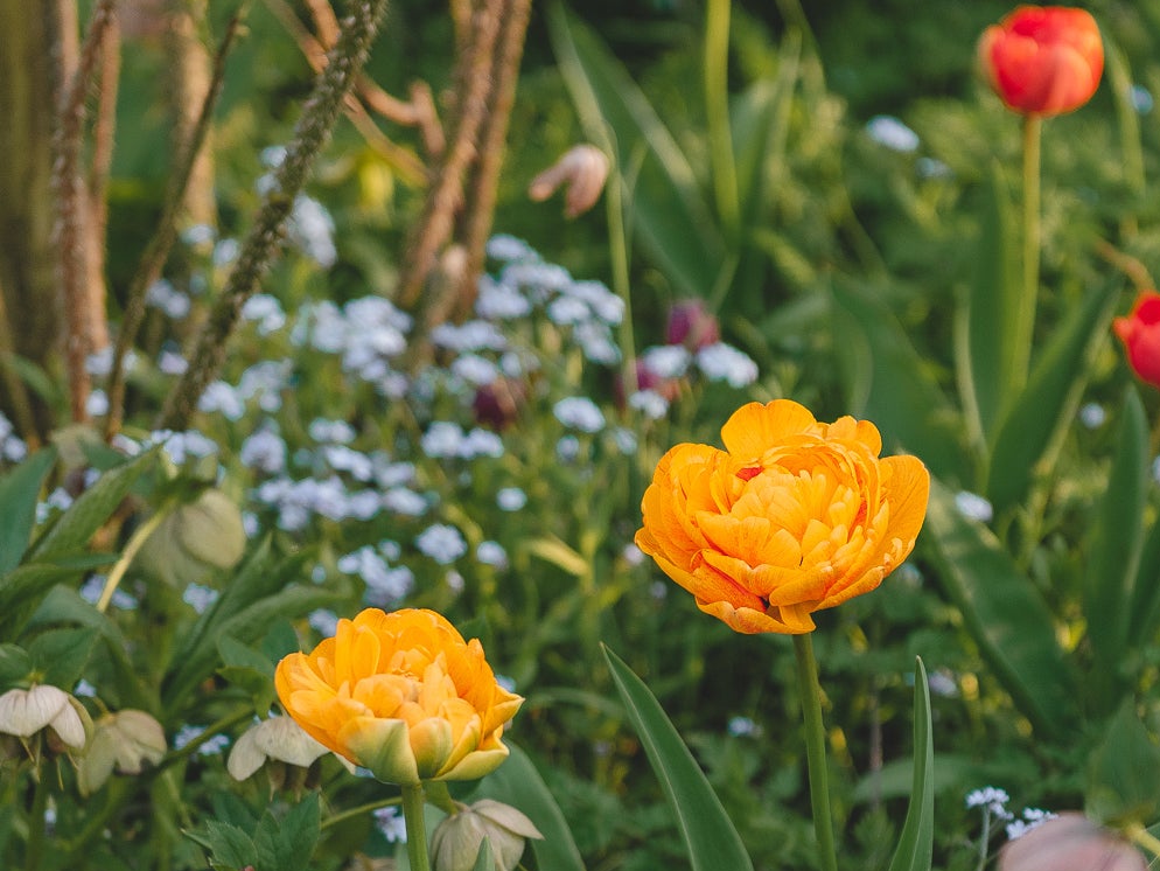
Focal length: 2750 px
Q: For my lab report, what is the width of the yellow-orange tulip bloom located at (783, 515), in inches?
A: about 3.7 in
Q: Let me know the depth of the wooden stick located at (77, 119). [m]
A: about 1.268 m
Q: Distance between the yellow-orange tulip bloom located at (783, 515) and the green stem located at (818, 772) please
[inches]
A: about 3.6 in
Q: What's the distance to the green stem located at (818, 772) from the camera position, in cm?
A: about 90.9 cm
